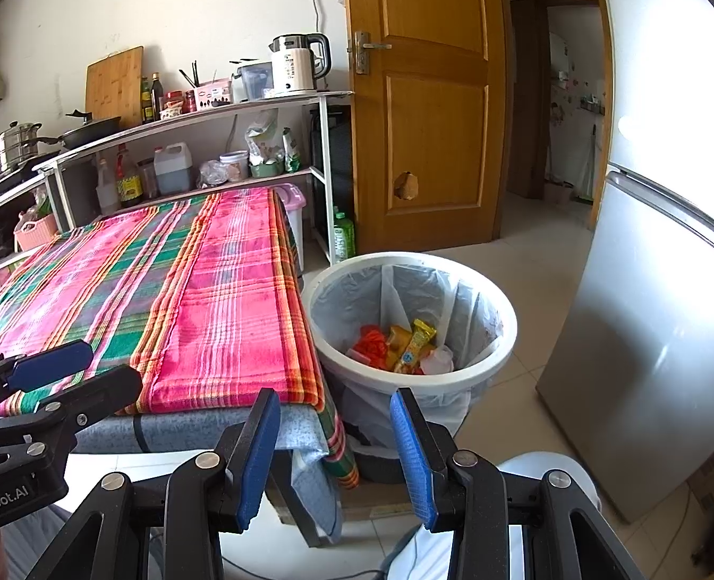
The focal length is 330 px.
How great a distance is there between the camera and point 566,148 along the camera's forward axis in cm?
254.6

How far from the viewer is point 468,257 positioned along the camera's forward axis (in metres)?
1.508

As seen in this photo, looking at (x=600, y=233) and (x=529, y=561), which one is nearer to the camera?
(x=529, y=561)

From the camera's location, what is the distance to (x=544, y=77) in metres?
2.099

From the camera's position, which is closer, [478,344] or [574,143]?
[478,344]

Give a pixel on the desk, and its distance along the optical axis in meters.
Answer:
[207,299], 0.289 meters

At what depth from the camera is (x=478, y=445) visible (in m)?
0.667

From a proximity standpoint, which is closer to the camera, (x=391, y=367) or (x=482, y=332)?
(x=482, y=332)

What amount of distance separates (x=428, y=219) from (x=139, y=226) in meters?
1.213

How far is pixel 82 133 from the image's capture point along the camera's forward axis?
791 mm

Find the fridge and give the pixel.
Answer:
(654, 331)

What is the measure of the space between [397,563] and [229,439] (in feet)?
0.730

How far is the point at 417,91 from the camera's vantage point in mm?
1131

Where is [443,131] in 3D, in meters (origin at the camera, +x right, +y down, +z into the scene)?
(0.379, -0.686, 1.262)

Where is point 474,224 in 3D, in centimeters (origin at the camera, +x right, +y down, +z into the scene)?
(59.4, -33.6, 155.8)

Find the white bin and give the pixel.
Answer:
(494, 305)

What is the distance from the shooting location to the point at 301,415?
193 mm

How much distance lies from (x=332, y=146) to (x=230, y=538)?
1413mm

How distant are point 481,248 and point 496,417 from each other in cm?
104.6

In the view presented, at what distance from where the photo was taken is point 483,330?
389 mm
